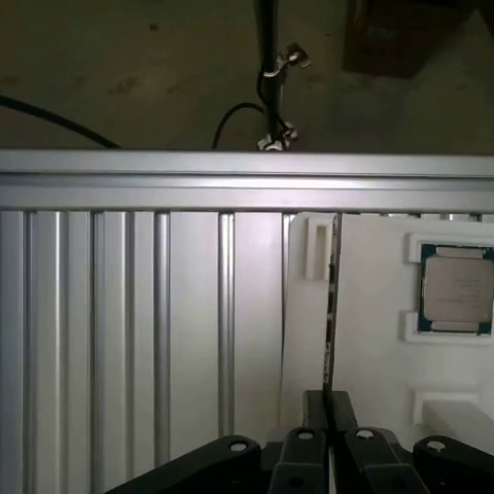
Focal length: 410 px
* **the square processor chip - width:** 43 millimeters
* **the square processor chip distance to camera:** 237 millimeters
